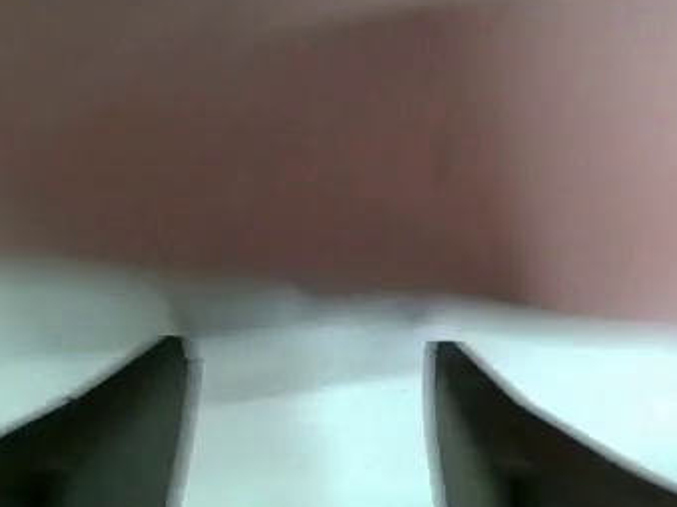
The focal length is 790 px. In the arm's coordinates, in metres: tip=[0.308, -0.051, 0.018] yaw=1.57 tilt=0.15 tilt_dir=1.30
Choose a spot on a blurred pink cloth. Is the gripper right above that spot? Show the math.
Blurred pink cloth: pixel (510, 80)
Going straight down, the gripper lands at: (301, 320)
Offset right in the picture: about 0.031 m
Offset up in the picture: about 0.058 m
Picture right, in the arm's axes = (cos(yaw), sin(yaw)) = (cos(1.57), sin(1.57)) = (0.001, 1.000)
Picture up, in the arm's axes = (-sin(yaw), cos(yaw)) = (-1.000, 0.001)
Move = offset right * picture right + offset up * picture up = 0.031 * (0.001, 1.000) + 0.058 * (-1.000, 0.001) = (-0.058, 0.031) m
New position = tip + move = (0.308, -0.051) + (-0.058, 0.031) = (0.250, -0.020) m
Length of the move = sqrt((-0.058)^2 + 0.031^2) = 0.066 m
Lined up (within 0.02 m)? 0.066 >= 0.02, so no
